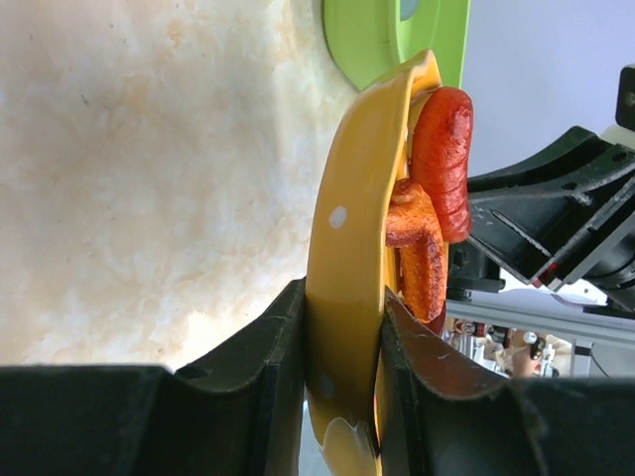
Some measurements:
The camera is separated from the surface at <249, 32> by 11.9 inches.
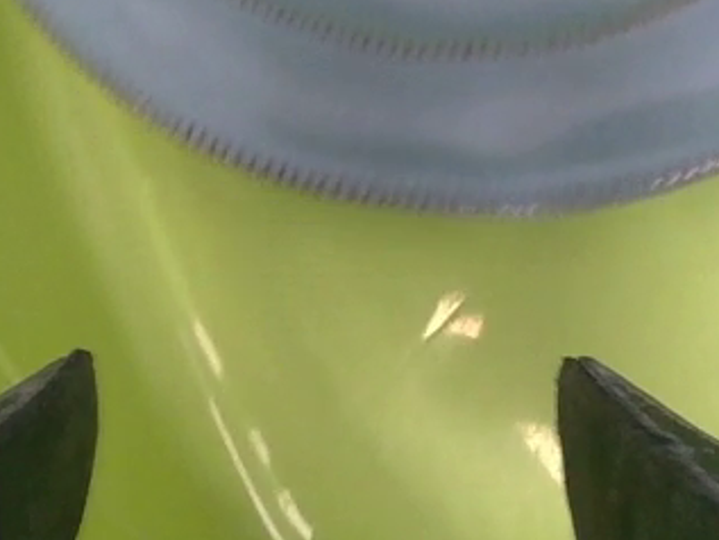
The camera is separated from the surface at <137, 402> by 8.0 inches.
